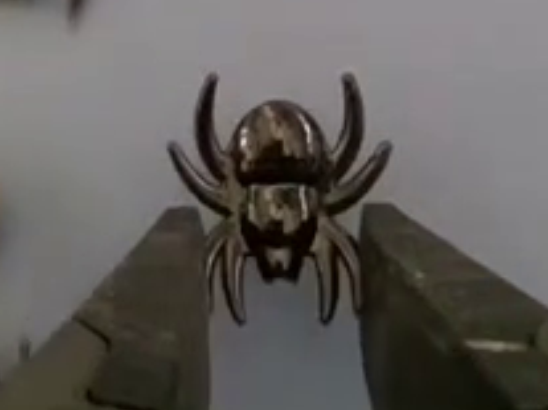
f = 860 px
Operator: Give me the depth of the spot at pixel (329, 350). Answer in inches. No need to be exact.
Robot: Maybe 5 in.
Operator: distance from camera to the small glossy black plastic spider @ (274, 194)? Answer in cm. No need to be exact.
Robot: Depth: 11 cm.
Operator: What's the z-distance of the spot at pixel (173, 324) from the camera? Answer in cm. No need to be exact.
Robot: Roughly 8 cm from the viewpoint.
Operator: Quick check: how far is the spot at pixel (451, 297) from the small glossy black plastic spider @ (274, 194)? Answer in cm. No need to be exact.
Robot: 3 cm or so.
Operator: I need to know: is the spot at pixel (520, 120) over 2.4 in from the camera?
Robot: yes
